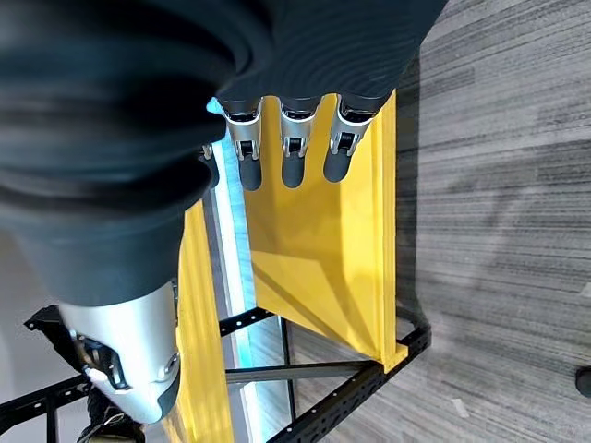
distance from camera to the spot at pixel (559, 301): 0.46 metres.
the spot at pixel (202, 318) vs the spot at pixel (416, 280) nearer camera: The spot at pixel (202, 318).
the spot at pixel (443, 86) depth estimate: 0.53 metres.
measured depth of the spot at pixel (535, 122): 0.44 metres.
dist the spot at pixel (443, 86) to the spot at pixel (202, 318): 0.56 metres.
